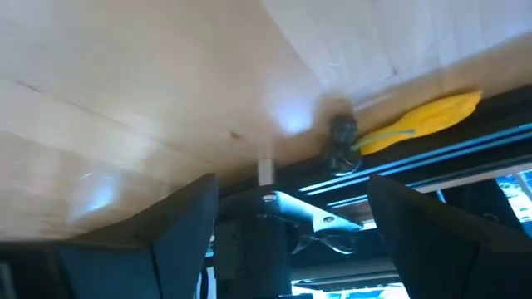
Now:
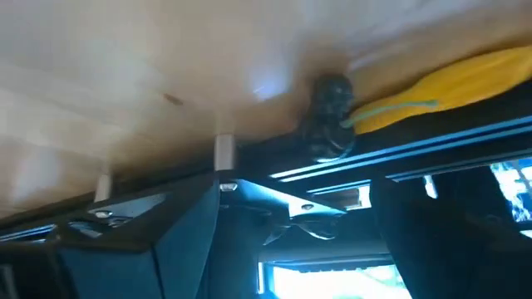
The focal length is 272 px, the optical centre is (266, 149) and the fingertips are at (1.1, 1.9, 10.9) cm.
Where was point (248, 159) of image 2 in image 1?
[283, 177]
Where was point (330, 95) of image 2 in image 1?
[342, 128]
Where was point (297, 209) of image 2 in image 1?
[319, 222]
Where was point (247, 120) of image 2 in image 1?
[284, 148]
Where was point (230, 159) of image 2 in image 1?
[270, 176]
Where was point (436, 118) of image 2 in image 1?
[417, 141]
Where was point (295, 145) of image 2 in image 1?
[318, 164]
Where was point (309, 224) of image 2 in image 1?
[331, 239]
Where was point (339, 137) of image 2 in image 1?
[350, 157]
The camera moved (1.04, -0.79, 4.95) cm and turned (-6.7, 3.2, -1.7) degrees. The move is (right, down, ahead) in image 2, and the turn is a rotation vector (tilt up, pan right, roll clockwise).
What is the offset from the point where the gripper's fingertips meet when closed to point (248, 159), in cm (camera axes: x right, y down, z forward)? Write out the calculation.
In image 1: (283, 177)
Lens distortion: small
With the camera's turn undone = (283, 177) rotated by (6.7, -3.2, 1.7) degrees = (267, 145)
Parallax in x = 267 − 248 = 19 px
Pixels from centre = 267 − 266 = 1 px
Depth = (focal length × move right − pixels from centre × move ahead) ÷ parallax = (272 × 1.04 − 1 × 4.95) ÷ 19 = (282.88 − 4.95) ÷ 19 = 277.93 ÷ 19 = 14.6 cm
Right of the camera = (x − centre x) × depth ÷ focal length = (248 − 266) × 14.6 ÷ 272 = -1.0 cm
Down from the camera = (y − centre y) × depth ÷ focal length = (159 − 149) × 14.6 ÷ 272 = 0.5 cm
From the fingertips = (right, down, depth) − fingertips = (-1.0, 0.5, 14.6) − (1.1, 1.9, 10.9) = (-2.1, -1.4, 3.7) cm
Between the fingers? no
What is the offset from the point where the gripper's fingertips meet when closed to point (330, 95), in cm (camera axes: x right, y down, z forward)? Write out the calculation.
In image 1: (342, 128)
Lens distortion: small
With the camera's turn undone = (342, 128) rotated by (6.7, -3.2, 1.7) degrees = (328, 98)
Parallax in y = 98 − 95 = 3 px, too small to triangulate
Estimated depth ≈ 9.8 cm
Right of the camera = (x − centre x) × depth ÷ focal length = (330 − 266) × 9.8 ÷ 272 = 2.3 cm
Down from the camera = (y − centre y) × depth ÷ focal length = (95 − 149) × 9.8 ÷ 272 = -1.9 cm
From the fingertips = (right, down, depth) − fingertips = (2.3, -1.9, 9.8) − (1.1, 1.9, 10.9) = (1.2, -3.8, -1.1) cm
Between the fingers? no
